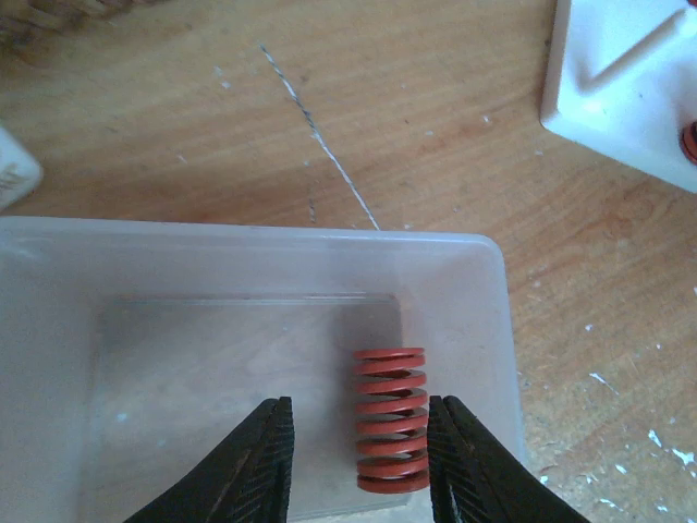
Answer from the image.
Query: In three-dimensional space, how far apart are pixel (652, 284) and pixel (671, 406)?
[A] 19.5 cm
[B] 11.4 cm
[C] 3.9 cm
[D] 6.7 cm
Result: [D] 6.7 cm
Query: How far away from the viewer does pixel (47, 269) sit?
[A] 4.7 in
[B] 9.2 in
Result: [A] 4.7 in
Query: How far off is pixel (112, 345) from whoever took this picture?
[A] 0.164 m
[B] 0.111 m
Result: [A] 0.164 m
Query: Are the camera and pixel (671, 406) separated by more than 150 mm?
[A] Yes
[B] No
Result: [A] Yes
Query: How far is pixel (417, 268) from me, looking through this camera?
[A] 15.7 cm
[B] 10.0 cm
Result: [A] 15.7 cm
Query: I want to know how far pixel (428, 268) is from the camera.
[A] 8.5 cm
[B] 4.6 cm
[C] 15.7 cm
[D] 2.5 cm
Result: [C] 15.7 cm
